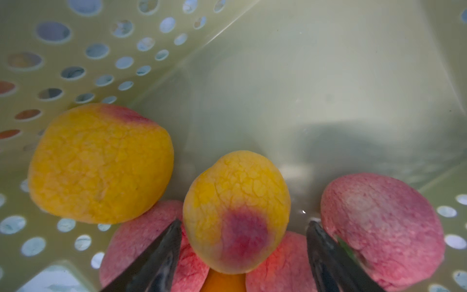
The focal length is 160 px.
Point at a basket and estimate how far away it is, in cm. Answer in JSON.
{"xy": [329, 85], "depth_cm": 12.5}
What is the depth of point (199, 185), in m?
0.097
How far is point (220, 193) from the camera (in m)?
0.090
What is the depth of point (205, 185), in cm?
9.5
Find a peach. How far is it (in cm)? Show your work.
Pixel: (237, 200)
Opposite edges: (194, 249), (281, 175)
Apparent size = √((281 - 194)² + (249 - 175)²) = 114 px
True size ≈ 6.3 cm
Distance = focal length × true size / apparent size = 160 × 6.3 / 114 = 8.8 cm
